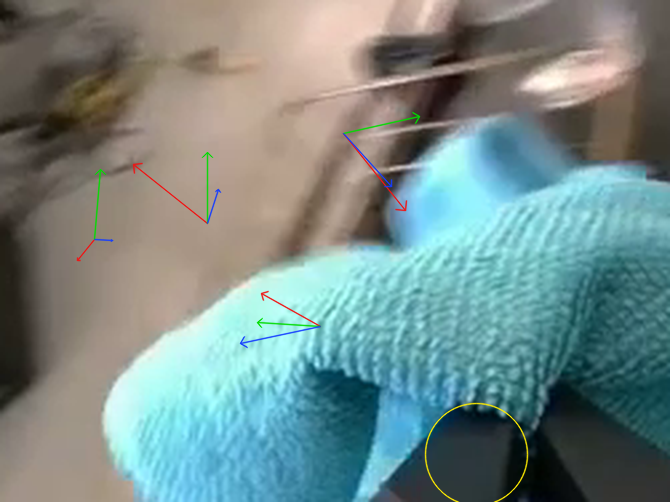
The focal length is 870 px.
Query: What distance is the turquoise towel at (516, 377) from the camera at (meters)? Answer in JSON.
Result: {"result_m": 0.09}
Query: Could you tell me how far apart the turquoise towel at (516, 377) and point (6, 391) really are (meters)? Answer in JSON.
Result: {"result_m": 2.50}
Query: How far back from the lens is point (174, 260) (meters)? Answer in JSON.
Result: {"result_m": 2.37}
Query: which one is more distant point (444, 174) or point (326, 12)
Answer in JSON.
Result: {"result": "point (326, 12)"}
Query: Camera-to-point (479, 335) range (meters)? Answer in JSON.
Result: {"result_m": 0.10}
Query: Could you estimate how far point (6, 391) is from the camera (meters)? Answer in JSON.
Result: {"result_m": 2.41}
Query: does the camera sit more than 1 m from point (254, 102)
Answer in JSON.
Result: {"result": true}
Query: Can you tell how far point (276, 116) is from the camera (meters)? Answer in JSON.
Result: {"result_m": 2.45}
